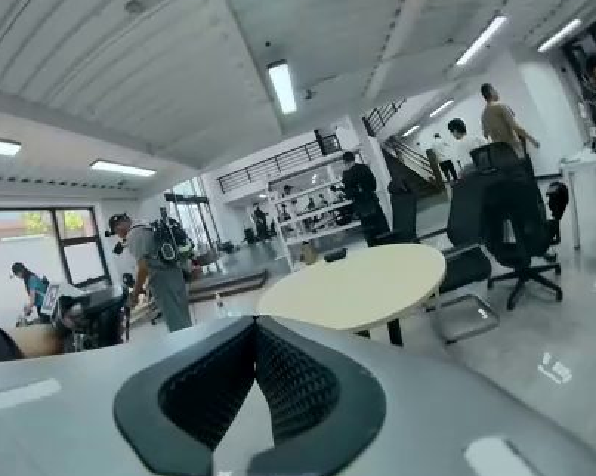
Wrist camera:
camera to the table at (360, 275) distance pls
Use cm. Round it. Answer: About 121 cm.
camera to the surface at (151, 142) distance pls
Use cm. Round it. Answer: About 284 cm.
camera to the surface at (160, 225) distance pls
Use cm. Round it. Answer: About 176 cm.
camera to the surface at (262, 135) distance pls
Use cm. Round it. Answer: About 428 cm.
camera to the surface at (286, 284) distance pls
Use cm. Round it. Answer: About 145 cm.
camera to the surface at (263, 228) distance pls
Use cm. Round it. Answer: About 617 cm.
